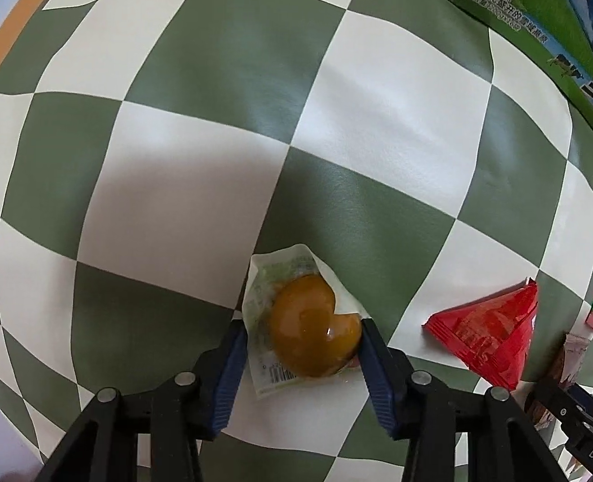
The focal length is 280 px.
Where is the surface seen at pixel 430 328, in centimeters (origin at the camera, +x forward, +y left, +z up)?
(11.8, -6.5, -4.2)

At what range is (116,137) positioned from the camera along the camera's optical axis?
4.03 inches

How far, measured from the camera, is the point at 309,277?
108 millimetres

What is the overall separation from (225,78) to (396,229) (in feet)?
0.321

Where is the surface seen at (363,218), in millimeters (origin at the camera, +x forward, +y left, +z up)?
(111, -27, 9)

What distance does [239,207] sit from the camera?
0.110m

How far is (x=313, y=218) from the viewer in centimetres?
11.2

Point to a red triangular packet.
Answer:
(491, 338)

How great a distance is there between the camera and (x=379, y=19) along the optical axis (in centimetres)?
10.2

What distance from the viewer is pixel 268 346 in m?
0.113

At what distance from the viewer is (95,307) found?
10.9 cm

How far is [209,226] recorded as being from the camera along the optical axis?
11.0 centimetres

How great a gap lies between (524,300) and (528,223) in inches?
1.71

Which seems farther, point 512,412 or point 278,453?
point 278,453

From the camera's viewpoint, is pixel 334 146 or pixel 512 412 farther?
pixel 334 146

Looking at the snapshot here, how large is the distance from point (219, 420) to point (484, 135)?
6.42 inches

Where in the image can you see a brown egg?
(311,325)

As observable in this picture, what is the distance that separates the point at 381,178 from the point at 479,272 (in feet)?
0.231
